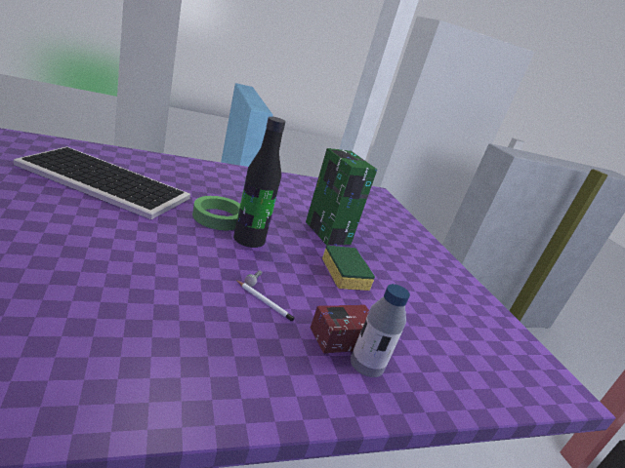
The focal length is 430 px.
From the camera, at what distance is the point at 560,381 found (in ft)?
2.229

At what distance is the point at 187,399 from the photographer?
0.470 metres

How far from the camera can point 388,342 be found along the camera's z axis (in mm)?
550

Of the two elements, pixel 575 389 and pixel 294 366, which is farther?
pixel 575 389

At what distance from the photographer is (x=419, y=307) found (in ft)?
2.502

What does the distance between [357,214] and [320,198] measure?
84 millimetres

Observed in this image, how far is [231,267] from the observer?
2.353ft

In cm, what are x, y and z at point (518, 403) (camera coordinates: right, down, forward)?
(28.8, 23.7, 60.8)

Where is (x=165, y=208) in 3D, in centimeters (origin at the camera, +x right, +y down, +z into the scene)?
(-27.6, -4.9, 81.5)

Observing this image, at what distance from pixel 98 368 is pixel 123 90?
6.236 ft

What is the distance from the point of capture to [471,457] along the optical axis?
5.313 ft

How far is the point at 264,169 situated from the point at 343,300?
0.841ft

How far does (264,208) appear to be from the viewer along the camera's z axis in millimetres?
759

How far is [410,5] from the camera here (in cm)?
173.3

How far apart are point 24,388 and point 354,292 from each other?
48.2 cm

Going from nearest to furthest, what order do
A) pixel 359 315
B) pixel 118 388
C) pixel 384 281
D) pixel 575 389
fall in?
pixel 118 388
pixel 359 315
pixel 575 389
pixel 384 281

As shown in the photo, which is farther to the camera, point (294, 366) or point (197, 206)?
point (197, 206)
